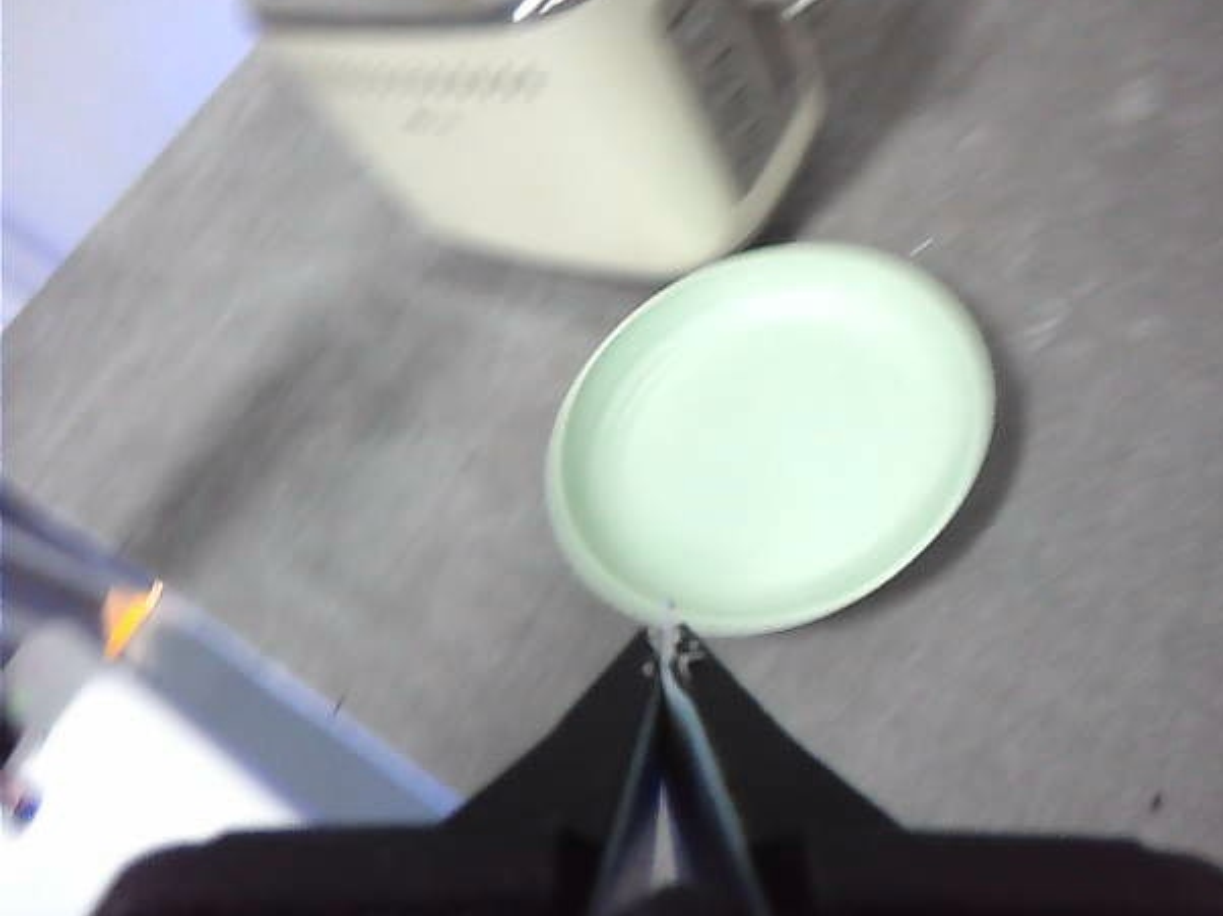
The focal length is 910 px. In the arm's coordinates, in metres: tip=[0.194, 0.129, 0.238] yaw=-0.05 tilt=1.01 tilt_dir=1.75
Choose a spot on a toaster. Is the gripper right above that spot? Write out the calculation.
Toaster: pixel (594, 131)
Spot straight below the gripper: (882, 909)
Gap right in the picture: about -0.069 m
Gap up in the picture: about 0.292 m
Picture right, in the arm's axes = (cos(yaw), sin(yaw)) = (cos(-0.05), sin(-0.05)) = (0.999, -0.050)
Picture up, in the arm's axes = (-sin(yaw), cos(yaw)) = (0.050, 0.999)
Move = gap right * picture right + gap up * picture up = -0.069 * (0.999, -0.050) + 0.292 * (0.050, 0.999) = (-0.054, 0.295) m
New position = tip + move = (0.194, 0.129) + (-0.054, 0.295) = (0.140, 0.424) m
Length of the move = sqrt((-0.054)^2 + 0.295^2) = 0.300 m
Lined up (within 0.02 m)? 0.300 >= 0.02, so no
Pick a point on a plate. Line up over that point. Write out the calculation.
Plate: pixel (768, 437)
Spot straight below the gripper: (882, 909)
Gap right in the picture: about -0.025 m
Gap up in the picture: about 0.197 m
Picture right, in the arm's axes = (cos(yaw), sin(yaw)) = (cos(-0.05), sin(-0.05)) = (0.999, -0.050)
Picture up, in the arm's axes = (-sin(yaw), cos(yaw)) = (0.050, 0.999)
Move = gap right * picture right + gap up * picture up = -0.025 * (0.999, -0.050) + 0.197 * (0.050, 0.999) = (-0.015, 0.198) m
New position = tip + move = (0.194, 0.129) + (-0.015, 0.198) = (0.179, 0.327) m
Length of the move = sqrt((-0.015)^2 + 0.198^2) = 0.199 m
Already lined up (within 0.02 m)? 0.199 >= 0.02, so no
